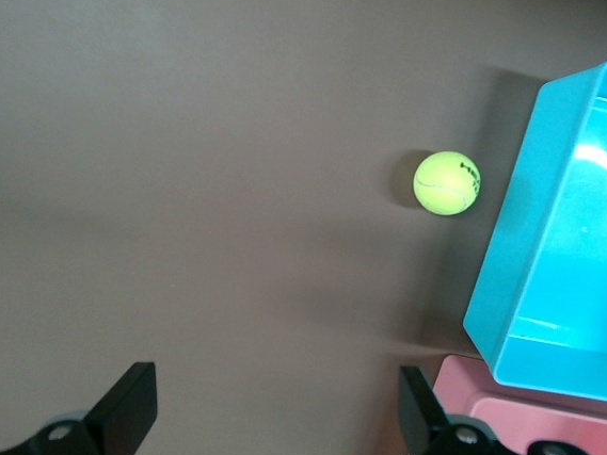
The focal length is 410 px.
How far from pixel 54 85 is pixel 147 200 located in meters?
0.149

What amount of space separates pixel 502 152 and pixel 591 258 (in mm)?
181

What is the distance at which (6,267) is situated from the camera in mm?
468

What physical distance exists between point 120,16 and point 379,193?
0.329 m

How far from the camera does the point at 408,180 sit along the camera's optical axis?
1.542ft

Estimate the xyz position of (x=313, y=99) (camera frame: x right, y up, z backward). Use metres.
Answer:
(0.010, 0.138, -0.444)

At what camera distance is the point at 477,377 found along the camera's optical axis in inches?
18.62

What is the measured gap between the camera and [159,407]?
519 mm

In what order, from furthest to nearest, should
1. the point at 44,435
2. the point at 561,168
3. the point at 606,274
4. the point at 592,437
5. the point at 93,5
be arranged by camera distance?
the point at 592,437 → the point at 606,274 → the point at 93,5 → the point at 561,168 → the point at 44,435

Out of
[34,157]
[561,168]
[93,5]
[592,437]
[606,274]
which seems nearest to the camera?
[561,168]

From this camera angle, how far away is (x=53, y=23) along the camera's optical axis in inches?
16.32

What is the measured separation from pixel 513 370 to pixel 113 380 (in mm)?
467

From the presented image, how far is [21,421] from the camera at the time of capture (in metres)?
0.513

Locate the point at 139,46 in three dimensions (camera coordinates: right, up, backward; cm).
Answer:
(-16.9, 18.7, -42.3)

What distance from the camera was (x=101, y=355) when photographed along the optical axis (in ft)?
1.635

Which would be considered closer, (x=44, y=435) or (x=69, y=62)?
(x=44, y=435)

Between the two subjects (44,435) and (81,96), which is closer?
(44,435)

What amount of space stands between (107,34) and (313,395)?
47.7 centimetres

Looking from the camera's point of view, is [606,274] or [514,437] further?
[514,437]

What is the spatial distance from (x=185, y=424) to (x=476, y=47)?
0.567m

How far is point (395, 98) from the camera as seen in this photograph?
449mm

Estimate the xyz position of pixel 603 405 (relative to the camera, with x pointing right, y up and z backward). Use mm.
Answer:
(360, -214, -489)

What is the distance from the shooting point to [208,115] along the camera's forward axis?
0.442 m
